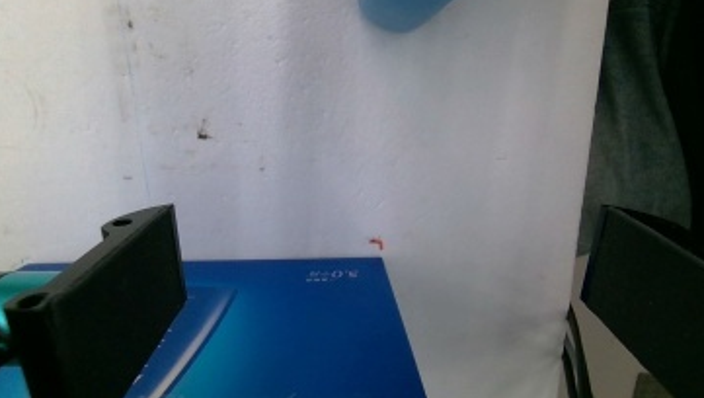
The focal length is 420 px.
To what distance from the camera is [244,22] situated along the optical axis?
258mm

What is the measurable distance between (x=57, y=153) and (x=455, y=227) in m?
0.269

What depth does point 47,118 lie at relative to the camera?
26.5cm

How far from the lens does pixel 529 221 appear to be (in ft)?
0.983

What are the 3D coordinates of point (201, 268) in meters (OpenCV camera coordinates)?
(-0.100, 0.046, 0.280)

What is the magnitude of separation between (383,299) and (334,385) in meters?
0.077

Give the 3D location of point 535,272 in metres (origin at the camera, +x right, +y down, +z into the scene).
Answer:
(0.134, 0.054, 0.310)

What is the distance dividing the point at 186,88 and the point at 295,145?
0.076 m

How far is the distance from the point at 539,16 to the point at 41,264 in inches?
14.42

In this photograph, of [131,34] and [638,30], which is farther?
[638,30]

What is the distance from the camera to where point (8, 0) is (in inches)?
9.77

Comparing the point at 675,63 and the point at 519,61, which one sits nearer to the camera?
the point at 519,61

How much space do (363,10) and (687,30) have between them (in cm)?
26.3

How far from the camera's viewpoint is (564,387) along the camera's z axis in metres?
0.334

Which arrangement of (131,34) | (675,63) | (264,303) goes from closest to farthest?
(264,303)
(131,34)
(675,63)

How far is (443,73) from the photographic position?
10.71 inches

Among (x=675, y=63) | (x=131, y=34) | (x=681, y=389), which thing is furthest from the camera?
(x=675, y=63)

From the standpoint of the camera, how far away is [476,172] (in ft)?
0.948

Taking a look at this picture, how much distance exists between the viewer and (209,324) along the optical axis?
0.690 ft

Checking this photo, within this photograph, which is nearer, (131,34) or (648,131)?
(131,34)

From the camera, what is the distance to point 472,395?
33.1 cm

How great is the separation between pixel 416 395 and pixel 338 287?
98mm

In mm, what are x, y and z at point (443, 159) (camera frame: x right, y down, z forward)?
(61, -27, 285)
